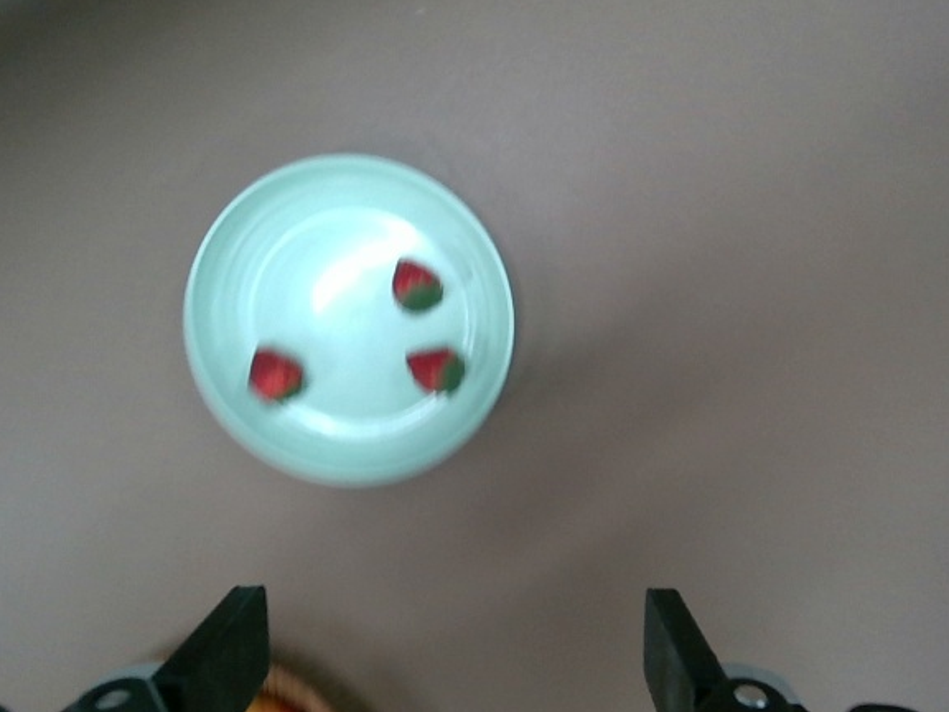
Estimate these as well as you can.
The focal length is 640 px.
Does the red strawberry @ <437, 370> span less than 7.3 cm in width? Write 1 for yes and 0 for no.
1
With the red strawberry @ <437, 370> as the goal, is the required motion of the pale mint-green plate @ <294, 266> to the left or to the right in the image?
right
